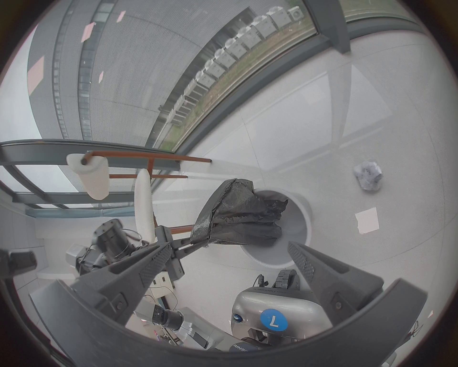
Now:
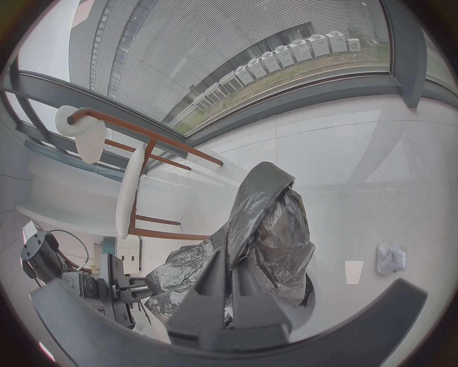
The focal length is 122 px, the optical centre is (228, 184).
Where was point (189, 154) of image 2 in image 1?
[182, 164]
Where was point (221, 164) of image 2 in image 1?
[211, 162]
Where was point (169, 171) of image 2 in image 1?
[169, 189]
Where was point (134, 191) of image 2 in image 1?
[150, 202]
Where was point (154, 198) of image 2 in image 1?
[164, 216]
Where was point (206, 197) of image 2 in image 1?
[207, 192]
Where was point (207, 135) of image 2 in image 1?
[190, 142]
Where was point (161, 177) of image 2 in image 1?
[163, 197]
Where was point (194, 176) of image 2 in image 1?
[191, 183]
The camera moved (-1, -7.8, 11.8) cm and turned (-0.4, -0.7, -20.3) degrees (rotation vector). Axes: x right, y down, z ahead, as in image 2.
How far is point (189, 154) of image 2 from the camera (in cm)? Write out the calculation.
Same point in image 1: (182, 164)
Lens distortion: small
Without the rotation = (182, 164) rotated by (0.4, 0.7, 20.3) degrees = (193, 149)
Parallax in y = 149 - 154 = -5 px, too small to triangulate
Depth by eye ≈ 99.0 cm
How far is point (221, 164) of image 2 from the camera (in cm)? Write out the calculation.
Same point in image 1: (211, 162)
Lens distortion: small
Without the rotation = (211, 162) rotated by (0.4, 0.7, 20.3) degrees = (221, 157)
Parallax in y = 157 - 164 = -7 px, too small to triangulate
Depth by eye ≈ 69.5 cm
